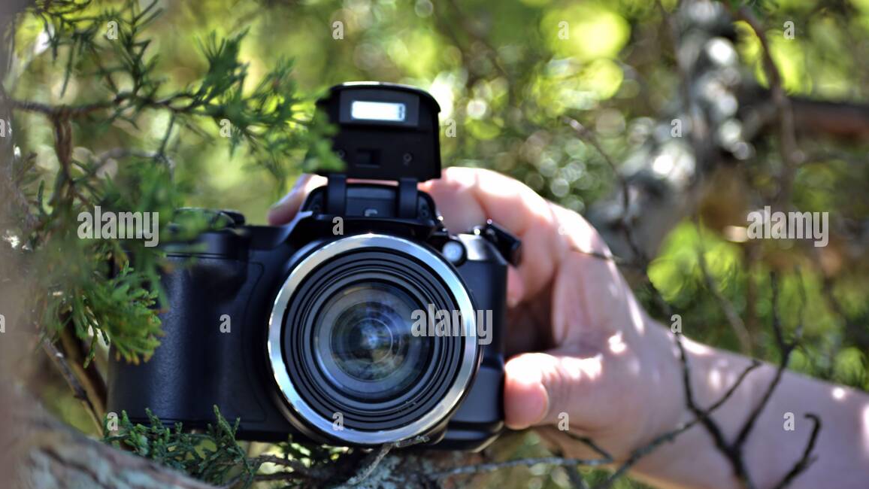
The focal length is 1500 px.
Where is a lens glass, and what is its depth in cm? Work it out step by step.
Location: (370, 341)
Edges: (347, 287), (393, 396)
Apparent size = sqrt((393 - 347)^2 + (396 - 287)^2) = 118 px
Real size ≈ 3.5 cm
Distance = focal length * real size / apparent size = 1500 * 3.5 / 118 = 44.5 cm
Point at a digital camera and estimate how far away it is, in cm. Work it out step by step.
Location: (340, 303)
Edges: (134, 418), (492, 224)
Apparent size = sqrt((492 - 134)^2 + (418 - 224)^2) = 407 px
Real size ≈ 12.2 cm
Distance = focal length * real size / apparent size = 1500 * 12.2 / 407 = 45.0 cm
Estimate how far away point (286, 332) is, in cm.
43.5
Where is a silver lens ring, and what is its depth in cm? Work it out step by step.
Location: (278, 341)
Edges: (284, 409), (455, 274)
Apparent size = sqrt((455 - 284)^2 + (409 - 274)^2) = 218 px
Real size ≈ 6.3 cm
Distance = focal length * real size / apparent size = 1500 * 6.3 / 218 = 43.3 cm
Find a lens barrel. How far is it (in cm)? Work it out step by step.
Location: (370, 341)
Edges: (350, 443), (389, 236)
Apparent size = sqrt((389 - 350)^2 + (443 - 236)^2) = 211 px
Real size ≈ 6.2 cm
Distance = focal length * real size / apparent size = 1500 * 6.2 / 211 = 44.1 cm
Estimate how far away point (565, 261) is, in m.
0.51
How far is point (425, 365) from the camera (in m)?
0.44
